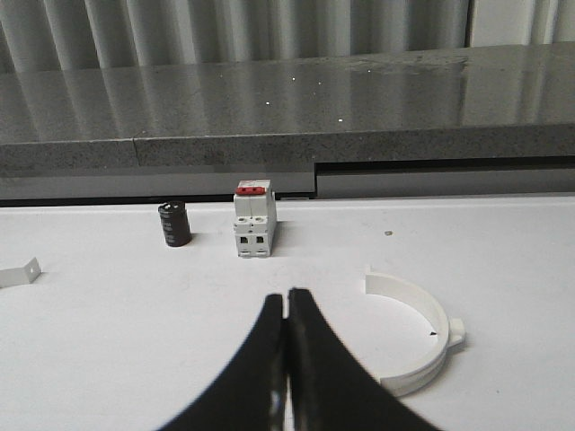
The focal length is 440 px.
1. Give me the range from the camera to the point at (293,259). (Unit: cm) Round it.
47 centimetres
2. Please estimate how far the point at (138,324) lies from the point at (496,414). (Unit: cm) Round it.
29 centimetres
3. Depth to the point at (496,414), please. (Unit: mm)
294 millimetres
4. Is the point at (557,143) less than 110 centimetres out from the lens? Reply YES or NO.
YES
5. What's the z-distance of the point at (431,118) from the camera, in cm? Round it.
55 centimetres
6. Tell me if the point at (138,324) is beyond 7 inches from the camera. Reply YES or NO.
YES
